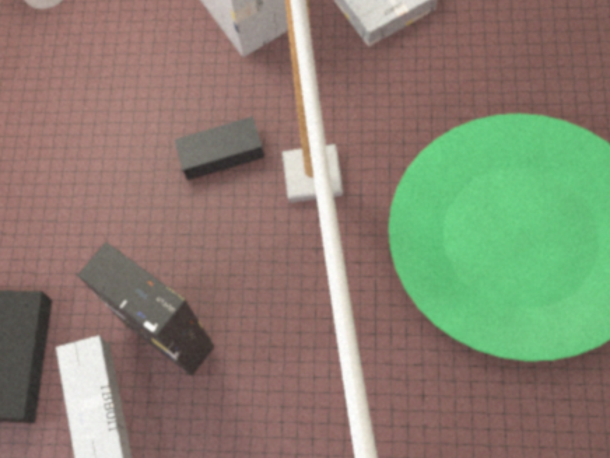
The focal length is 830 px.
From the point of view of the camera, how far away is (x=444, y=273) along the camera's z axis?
2.804 ft

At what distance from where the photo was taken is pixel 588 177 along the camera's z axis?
0.883m

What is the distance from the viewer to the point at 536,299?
84.4 cm

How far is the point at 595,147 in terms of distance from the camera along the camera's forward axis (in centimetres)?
88.7

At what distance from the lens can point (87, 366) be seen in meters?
0.801

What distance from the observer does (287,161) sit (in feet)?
2.955

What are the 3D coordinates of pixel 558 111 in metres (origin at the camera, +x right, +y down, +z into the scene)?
(0.270, -0.125, 0.923)

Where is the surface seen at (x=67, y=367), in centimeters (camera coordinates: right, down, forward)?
(-23.4, 13.6, 80.2)

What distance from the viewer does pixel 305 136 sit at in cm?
80.7

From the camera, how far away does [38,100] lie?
963 mm

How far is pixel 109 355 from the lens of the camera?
83.5cm

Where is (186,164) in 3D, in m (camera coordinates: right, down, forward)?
(-0.127, -0.069, 0.890)
